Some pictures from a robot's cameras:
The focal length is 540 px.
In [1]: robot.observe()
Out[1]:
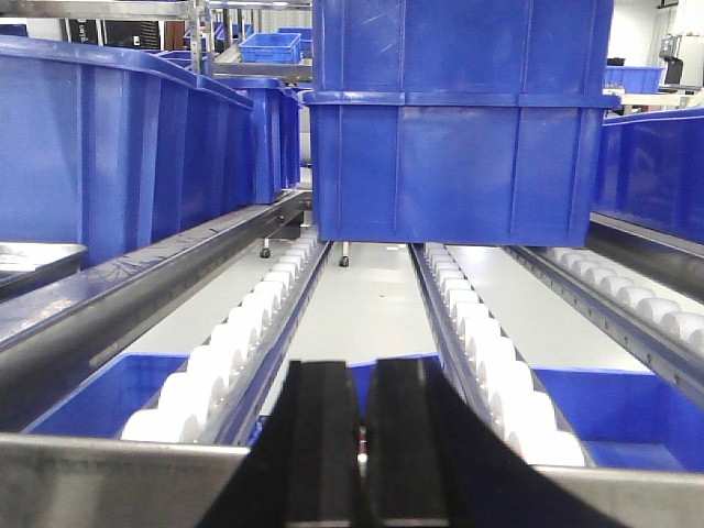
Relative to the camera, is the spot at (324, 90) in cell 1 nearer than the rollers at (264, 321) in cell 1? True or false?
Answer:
false
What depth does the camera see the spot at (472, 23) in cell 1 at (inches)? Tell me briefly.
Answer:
Looks like 23.5in.
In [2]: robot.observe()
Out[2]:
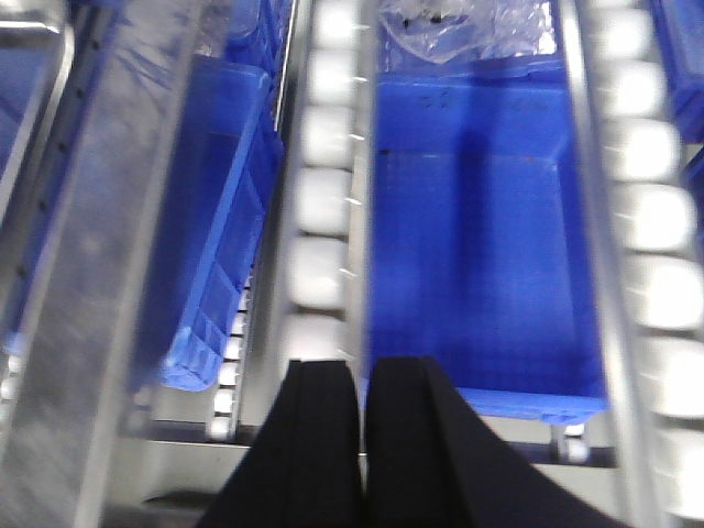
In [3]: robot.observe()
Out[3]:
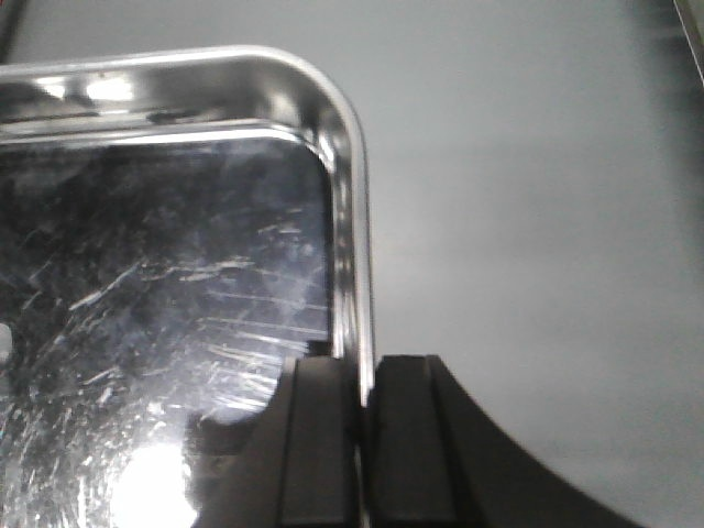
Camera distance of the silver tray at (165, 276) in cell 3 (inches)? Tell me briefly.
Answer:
The depth is 6.2in.
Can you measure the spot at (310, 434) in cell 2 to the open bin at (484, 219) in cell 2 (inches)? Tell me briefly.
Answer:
It comes to 29.0in.
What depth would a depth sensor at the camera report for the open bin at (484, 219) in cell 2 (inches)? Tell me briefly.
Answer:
I'd say 31.4in.
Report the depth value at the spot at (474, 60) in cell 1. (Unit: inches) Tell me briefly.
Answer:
The depth is 23.7in.
